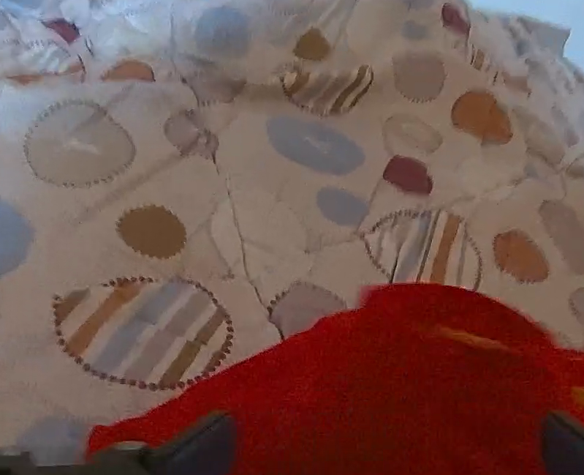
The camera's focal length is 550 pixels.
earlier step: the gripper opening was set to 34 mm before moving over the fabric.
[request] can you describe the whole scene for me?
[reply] a pale, rumpled fabric covered in ovals and rounded patches fills most of the view, with some of the patches striped and others plain blue, brown, orange or dark red. a bright red cloth with a bit of yellow on it lies across the bottom. blurry dark gripper tips poke in at the lower edge.
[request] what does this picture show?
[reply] it shows a bright red piece of cloth on top of a pale bedspread-like fabric with colourful oval patches.
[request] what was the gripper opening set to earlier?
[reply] 34 mm
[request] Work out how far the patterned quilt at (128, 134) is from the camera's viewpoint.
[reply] 33.8cm, roughly.
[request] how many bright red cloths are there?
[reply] there's one bright red cloth.
